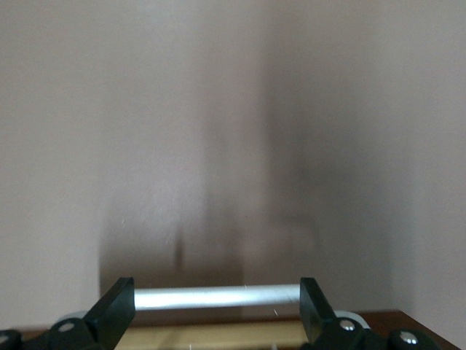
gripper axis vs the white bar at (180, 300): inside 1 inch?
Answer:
nope
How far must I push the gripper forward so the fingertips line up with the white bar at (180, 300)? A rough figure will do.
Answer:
4 inches
